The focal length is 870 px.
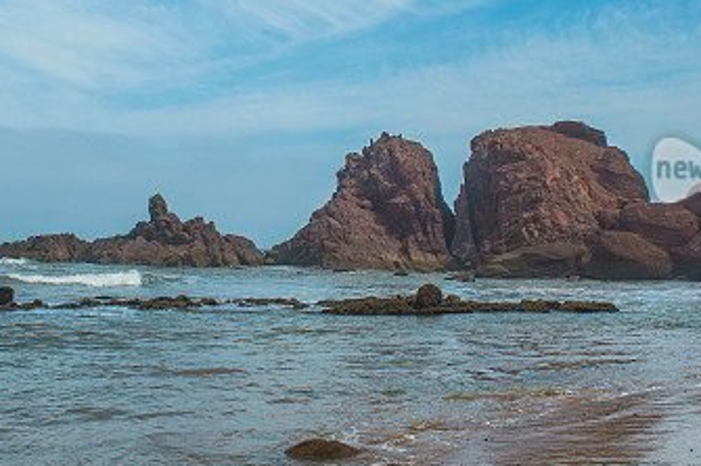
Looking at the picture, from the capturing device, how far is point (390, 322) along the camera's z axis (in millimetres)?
31547

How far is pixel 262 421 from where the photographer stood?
11576 millimetres

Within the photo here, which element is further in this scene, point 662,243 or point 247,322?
point 662,243

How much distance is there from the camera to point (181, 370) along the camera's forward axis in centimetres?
1683

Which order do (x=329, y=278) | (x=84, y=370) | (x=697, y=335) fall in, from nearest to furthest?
(x=84, y=370) → (x=697, y=335) → (x=329, y=278)

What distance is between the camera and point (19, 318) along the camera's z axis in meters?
29.3

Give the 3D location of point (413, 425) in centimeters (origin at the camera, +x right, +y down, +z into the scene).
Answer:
(77, 248, 1160)

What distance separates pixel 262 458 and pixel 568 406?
18.6 ft

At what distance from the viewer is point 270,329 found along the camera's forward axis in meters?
27.4

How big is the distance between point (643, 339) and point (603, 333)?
2.23 m

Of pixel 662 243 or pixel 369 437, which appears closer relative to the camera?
pixel 369 437

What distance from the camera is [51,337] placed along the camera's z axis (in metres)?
23.2

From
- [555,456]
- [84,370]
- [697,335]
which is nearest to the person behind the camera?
[555,456]

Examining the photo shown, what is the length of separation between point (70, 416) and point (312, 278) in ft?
210

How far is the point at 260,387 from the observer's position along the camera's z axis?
48.1 ft

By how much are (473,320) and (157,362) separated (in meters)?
16.8

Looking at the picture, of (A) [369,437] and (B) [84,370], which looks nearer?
(A) [369,437]

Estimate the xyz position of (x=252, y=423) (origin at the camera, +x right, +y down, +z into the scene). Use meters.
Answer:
(-1.30, 2.45, 11.39)

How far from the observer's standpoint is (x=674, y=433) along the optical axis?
1066cm

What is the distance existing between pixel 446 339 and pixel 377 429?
554 inches

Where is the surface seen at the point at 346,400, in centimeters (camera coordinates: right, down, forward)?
(-11, 254, 1356)

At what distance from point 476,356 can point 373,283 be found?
48.6 m

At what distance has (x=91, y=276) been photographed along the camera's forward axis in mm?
61375
